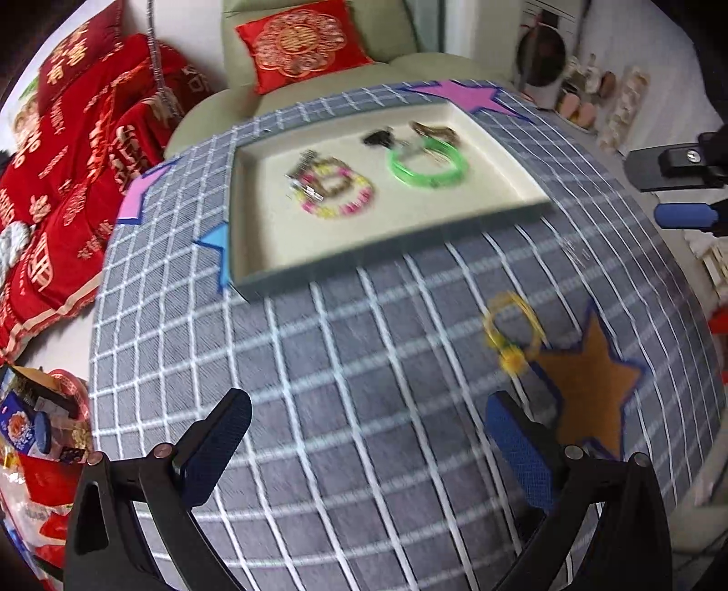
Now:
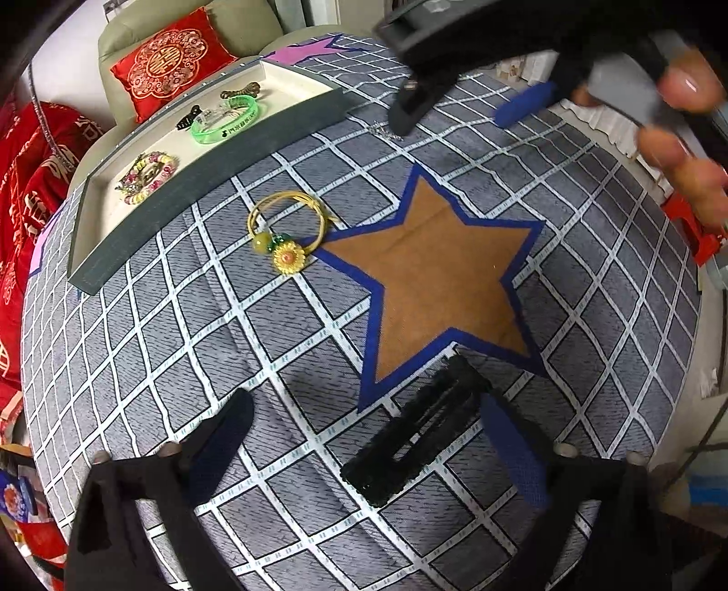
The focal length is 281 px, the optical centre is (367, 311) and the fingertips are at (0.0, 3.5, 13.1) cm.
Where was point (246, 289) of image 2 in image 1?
[472, 374]
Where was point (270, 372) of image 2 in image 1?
[486, 448]
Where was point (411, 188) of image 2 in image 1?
[588, 321]
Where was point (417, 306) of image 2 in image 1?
[579, 418]
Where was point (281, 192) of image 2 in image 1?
[509, 297]
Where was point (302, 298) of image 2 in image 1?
[516, 395]
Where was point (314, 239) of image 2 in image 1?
[528, 348]
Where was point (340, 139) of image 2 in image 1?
[541, 246]
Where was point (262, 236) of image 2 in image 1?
[499, 337]
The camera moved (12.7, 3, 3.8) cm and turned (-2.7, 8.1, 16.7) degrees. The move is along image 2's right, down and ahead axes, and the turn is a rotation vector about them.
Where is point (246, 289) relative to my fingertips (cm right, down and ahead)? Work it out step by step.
Same point in image 1: (472, 374)
Lens distortion: too large to triangulate
Depth by eye ~ 15.3 cm
Right of the camera ~ -7.0 cm
Down from the camera ~ -1.2 cm
Offset = (right, down, depth) - fingertips = (-7.0, -1.2, 15.3) - (0.0, 3.5, 13.1) = (-7.0, -4.7, 2.2) cm
Would closing now pinch that exact spot? no
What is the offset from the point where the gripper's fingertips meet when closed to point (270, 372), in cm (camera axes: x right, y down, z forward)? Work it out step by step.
Same point in image 1: (486, 448)
Lens distortion: too large to triangulate
Depth by eye ~ 13.5 cm
Right of the camera ~ -4.9 cm
Down from the camera ~ 3.1 cm
Offset = (right, down, depth) - fingertips = (-4.9, 3.1, 13.5) - (0.0, 3.5, 13.1) = (-4.9, -0.4, 0.4) cm
Would closing now pinch that exact spot? maybe
